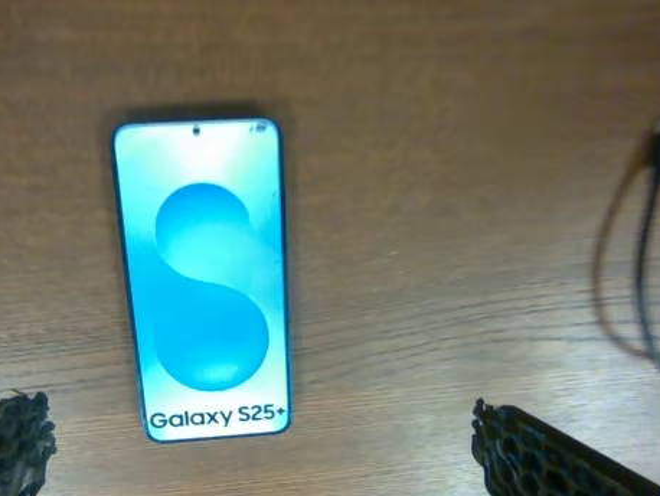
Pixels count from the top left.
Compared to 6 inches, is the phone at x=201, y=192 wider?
No.
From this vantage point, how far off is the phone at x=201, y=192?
213 millimeters.
